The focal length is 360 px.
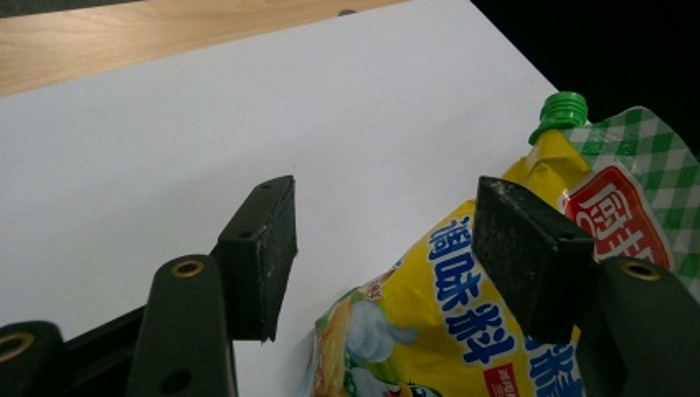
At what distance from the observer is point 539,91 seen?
0.503 m

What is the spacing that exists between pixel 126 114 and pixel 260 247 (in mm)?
239

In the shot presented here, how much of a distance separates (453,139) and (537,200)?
305 mm

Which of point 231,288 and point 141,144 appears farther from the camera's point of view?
point 141,144

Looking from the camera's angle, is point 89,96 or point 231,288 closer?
point 231,288

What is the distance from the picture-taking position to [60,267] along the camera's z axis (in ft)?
0.636

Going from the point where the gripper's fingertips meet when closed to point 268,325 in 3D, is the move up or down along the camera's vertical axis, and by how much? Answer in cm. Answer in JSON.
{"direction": "down", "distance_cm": 2.1}

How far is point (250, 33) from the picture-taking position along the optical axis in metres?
0.371

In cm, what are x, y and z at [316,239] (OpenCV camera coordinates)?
(-2.3, 3.0, 26.3)

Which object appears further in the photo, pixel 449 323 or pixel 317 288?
pixel 317 288

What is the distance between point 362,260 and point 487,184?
181 millimetres

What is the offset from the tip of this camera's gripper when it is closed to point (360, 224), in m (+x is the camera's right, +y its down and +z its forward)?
(-0.001, 0.014, 0.171)

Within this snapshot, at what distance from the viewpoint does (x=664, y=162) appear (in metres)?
0.099

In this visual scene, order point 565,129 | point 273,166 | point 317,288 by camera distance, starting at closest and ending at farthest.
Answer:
point 565,129 < point 317,288 < point 273,166

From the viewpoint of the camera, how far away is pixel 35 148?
220 millimetres

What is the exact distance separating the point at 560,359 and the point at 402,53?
1.239 feet

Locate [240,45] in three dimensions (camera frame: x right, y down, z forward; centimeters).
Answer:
(-10.1, -14.2, 33.2)

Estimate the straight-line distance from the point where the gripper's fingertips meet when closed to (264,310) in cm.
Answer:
4.9

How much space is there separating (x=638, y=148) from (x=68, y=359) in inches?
5.88

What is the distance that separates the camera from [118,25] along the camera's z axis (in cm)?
31.5

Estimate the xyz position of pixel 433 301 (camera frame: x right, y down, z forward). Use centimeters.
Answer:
(3.4, 4.2, 14.4)

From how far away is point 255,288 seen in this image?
0.245 ft

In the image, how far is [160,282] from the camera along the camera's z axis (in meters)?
0.066

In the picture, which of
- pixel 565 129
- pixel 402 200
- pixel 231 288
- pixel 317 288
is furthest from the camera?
pixel 402 200

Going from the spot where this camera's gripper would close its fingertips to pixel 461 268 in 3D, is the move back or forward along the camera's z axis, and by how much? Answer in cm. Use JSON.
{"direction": "forward", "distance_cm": 3.0}

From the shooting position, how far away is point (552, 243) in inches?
2.75

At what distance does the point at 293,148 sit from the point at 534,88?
38.9 cm
